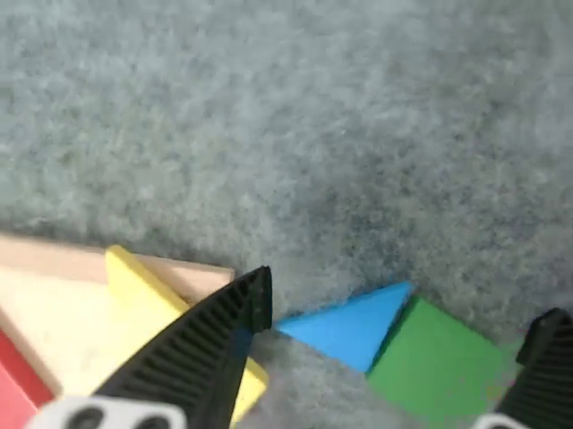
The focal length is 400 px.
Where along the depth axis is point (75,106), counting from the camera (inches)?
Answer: 5.8 inches
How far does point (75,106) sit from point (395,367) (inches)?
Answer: 5.8 inches
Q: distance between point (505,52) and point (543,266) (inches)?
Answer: 3.0 inches
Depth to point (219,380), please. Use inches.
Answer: 3.4 inches
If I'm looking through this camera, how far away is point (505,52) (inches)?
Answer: 5.5 inches
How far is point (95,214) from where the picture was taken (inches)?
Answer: 5.9 inches
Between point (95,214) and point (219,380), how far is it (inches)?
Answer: 3.7 inches
